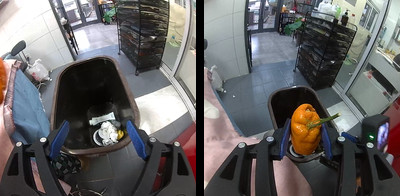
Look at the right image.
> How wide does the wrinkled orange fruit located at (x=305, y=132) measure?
3.4 cm
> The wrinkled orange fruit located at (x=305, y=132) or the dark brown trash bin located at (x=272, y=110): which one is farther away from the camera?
the dark brown trash bin
